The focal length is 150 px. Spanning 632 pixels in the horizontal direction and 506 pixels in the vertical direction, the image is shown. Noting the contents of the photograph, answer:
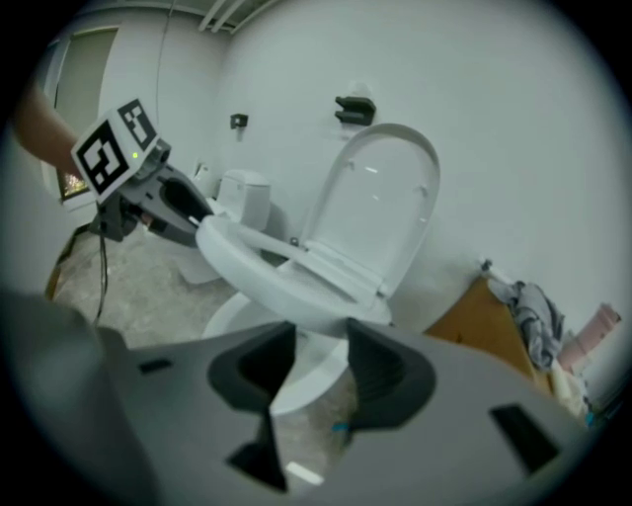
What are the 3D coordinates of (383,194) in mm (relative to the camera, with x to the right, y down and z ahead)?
(210, -174, 448)

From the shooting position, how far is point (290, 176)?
0.901 m

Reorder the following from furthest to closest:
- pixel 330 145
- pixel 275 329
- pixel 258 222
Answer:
pixel 258 222
pixel 330 145
pixel 275 329

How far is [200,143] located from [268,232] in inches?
82.08

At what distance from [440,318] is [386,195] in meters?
0.693

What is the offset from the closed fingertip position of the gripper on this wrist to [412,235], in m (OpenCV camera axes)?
(0.293, -0.089, 0.306)

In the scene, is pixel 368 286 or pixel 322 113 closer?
pixel 368 286

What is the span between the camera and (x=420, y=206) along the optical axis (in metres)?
0.393

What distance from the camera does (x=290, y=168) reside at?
883mm

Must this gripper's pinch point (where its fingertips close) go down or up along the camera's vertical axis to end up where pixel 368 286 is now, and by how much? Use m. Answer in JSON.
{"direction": "down", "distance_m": 0.079}

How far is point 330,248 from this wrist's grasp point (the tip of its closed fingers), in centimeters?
47.9

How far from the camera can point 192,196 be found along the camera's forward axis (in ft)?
0.572

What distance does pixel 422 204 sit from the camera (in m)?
0.388

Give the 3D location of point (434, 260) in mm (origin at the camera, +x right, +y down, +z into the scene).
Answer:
(512, 58, 566)

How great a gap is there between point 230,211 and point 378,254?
2.835ft

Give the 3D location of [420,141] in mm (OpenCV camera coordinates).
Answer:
(308, -322, 344)

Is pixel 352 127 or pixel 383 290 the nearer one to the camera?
pixel 383 290

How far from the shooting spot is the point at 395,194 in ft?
1.404

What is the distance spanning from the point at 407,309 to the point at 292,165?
3.569 ft

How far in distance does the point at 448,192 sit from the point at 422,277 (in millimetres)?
394

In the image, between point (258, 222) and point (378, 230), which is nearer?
point (378, 230)

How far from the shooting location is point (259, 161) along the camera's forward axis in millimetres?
1042

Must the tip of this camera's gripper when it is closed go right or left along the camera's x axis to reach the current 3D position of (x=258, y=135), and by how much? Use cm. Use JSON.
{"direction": "left", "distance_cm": 47.8}

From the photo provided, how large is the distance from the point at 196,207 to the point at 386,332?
0.274 metres

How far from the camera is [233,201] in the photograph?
81.3 cm

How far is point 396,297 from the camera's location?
728 millimetres

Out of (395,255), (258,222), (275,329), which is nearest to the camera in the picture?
(275,329)
